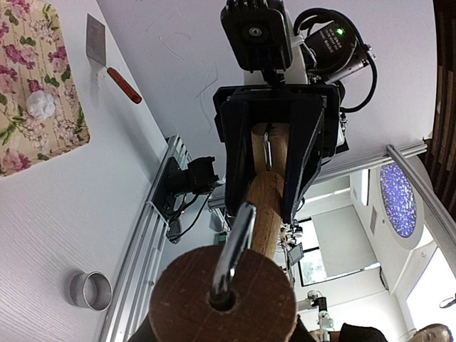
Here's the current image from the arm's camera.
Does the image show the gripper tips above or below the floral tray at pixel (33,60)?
below
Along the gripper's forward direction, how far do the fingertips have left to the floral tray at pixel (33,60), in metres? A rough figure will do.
0.27 metres
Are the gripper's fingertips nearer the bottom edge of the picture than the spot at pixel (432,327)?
no
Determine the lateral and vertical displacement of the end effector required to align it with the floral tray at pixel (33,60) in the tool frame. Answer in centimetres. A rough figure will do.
left 31 centimetres / up 12 centimetres
